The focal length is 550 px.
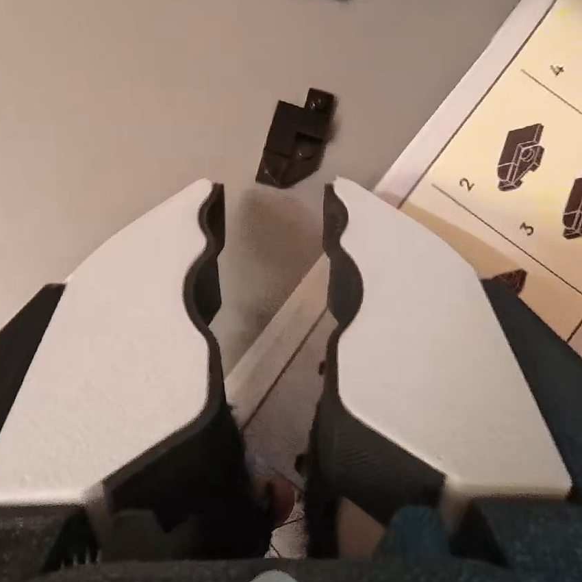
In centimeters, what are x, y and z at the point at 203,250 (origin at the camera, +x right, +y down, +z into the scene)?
(-1.7, -0.8, 10.1)

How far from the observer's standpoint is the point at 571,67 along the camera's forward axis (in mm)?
147

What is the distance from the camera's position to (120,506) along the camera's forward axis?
0.221 feet

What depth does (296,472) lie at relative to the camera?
15.6 centimetres

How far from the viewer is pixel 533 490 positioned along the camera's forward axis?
67 mm

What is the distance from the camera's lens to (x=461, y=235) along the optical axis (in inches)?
6.21

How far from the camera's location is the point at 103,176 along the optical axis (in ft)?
0.501

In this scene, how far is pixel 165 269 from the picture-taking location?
0.318 ft

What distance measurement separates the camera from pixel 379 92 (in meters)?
0.164

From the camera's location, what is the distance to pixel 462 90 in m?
0.154

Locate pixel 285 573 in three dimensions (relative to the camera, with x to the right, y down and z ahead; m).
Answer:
(-0.001, 0.026, 0.056)
